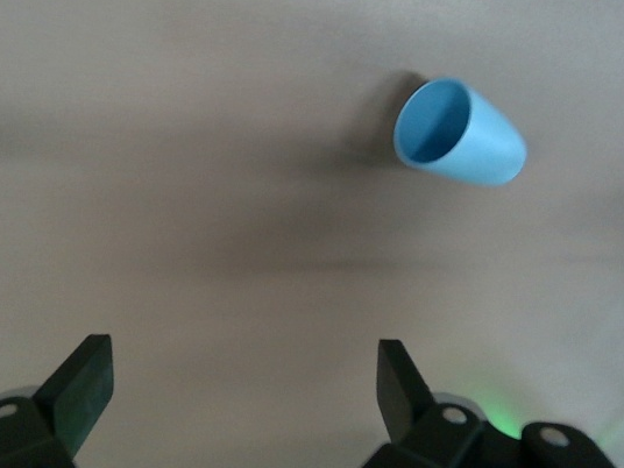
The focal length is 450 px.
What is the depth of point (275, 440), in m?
0.563
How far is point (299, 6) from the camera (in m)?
0.335
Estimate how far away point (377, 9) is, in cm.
35.4
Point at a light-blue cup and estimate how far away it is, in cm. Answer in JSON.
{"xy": [434, 135], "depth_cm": 40.4}
